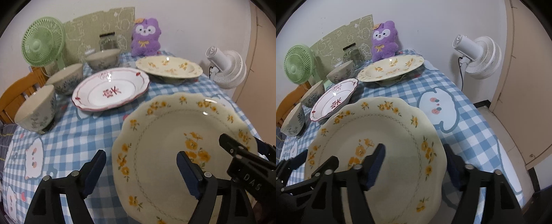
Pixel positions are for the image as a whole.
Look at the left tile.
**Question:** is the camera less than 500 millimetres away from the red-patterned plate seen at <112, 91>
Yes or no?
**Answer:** Yes

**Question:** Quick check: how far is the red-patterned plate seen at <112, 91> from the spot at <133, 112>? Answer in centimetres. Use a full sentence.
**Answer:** The distance of the red-patterned plate seen at <112, 91> from the spot at <133, 112> is about 12.7 centimetres.

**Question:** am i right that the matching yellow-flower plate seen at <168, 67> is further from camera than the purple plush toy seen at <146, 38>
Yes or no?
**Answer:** No

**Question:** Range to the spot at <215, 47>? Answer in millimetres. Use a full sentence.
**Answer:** In camera coordinates, the spot at <215, 47> has a depth of 418 millimetres.

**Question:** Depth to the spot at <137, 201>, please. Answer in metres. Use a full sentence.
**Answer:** Seen from the camera, the spot at <137, 201> lies at a depth of 0.077 metres.

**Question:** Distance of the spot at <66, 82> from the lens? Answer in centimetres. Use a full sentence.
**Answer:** The distance from the camera to the spot at <66, 82> is 22.5 centimetres.

